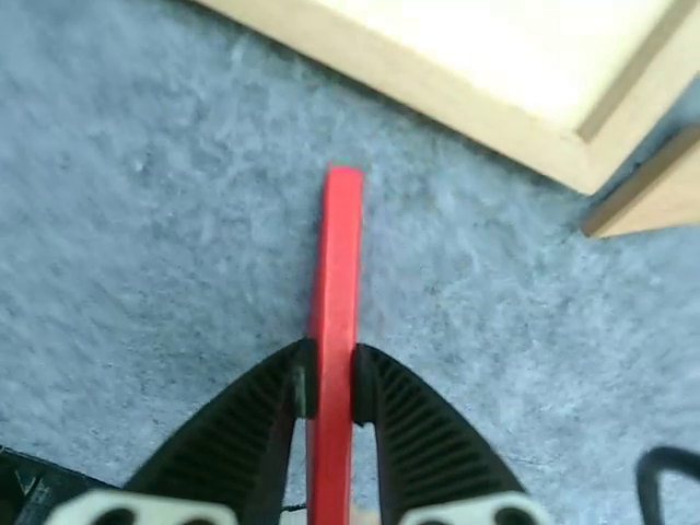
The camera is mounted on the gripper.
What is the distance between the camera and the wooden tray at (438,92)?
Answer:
Around 10.0 centimeters.
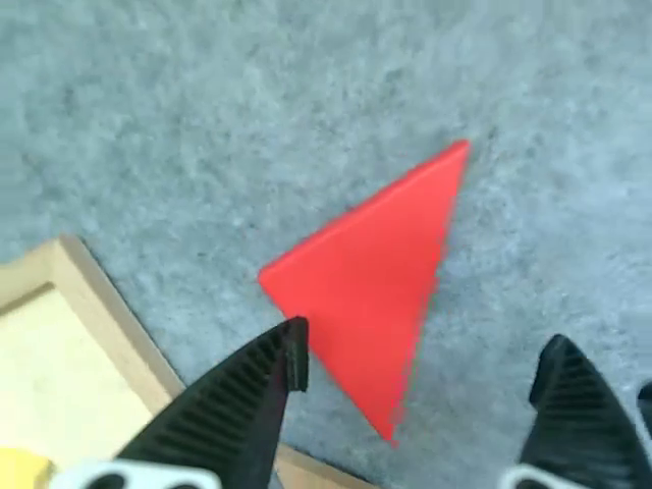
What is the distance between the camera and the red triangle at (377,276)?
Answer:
Around 13.4 centimeters.
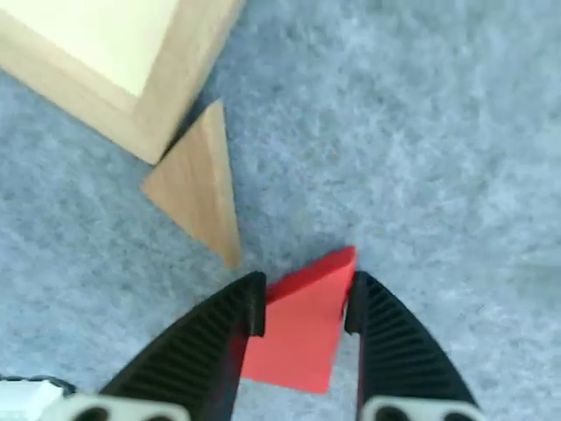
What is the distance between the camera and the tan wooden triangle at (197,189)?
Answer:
Around 10.0 centimeters.
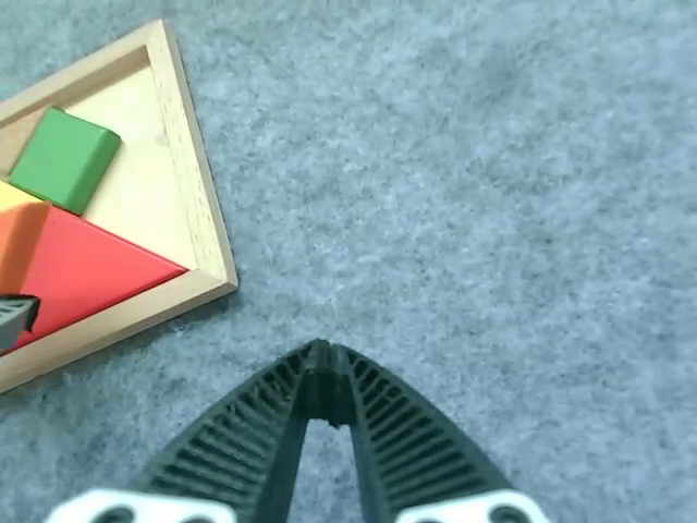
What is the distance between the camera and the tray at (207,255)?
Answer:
Around 16.5 centimeters.
